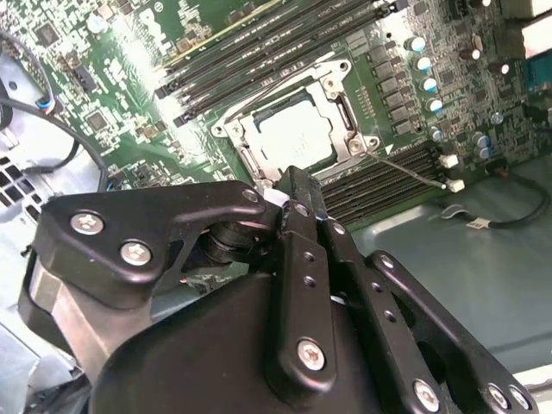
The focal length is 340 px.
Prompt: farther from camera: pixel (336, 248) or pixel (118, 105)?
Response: Pixel (118, 105)

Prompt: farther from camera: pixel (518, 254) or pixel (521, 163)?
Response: Pixel (521, 163)

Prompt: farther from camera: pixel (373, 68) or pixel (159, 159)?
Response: Pixel (159, 159)

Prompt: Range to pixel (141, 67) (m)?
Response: ~0.226 meters

